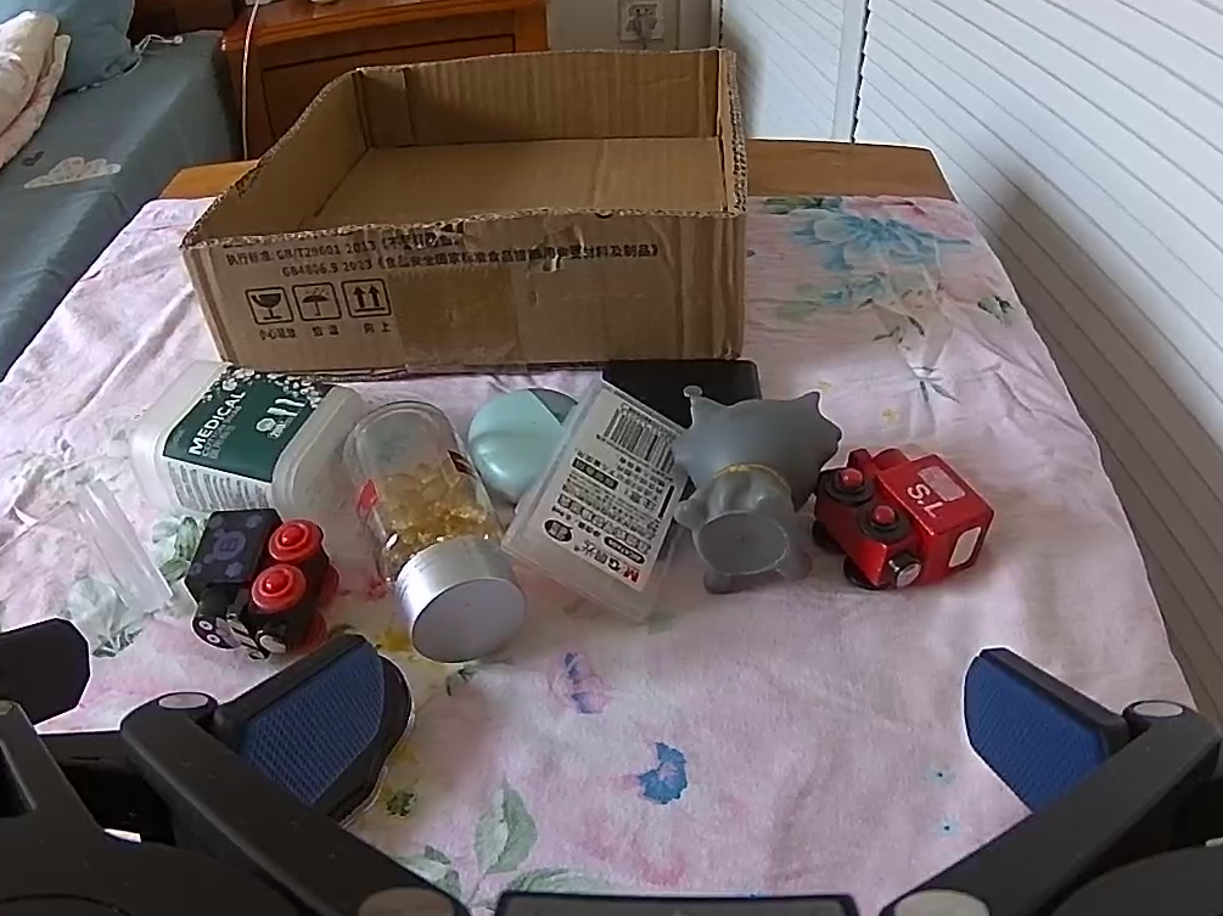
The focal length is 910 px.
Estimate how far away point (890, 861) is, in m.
0.24
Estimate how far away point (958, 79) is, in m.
0.69
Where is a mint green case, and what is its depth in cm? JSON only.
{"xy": [520, 440], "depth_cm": 34.2}
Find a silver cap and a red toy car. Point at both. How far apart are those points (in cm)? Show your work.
Silver cap: at (463, 606), depth ~ 27.3 cm
Red toy car: at (903, 520), depth ~ 30.4 cm
Gap in the image plane ~ 14.6 cm
Depth gap = 30.4 - 27.3 = 3.1 cm
Straight-line distance = sqrt(gap in the image plane**2 + depth gap**2) = sqrt(14.6**2 + 3.1**2) = 14.9 cm
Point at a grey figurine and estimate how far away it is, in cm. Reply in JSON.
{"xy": [751, 483], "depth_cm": 29.2}
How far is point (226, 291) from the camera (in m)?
0.37
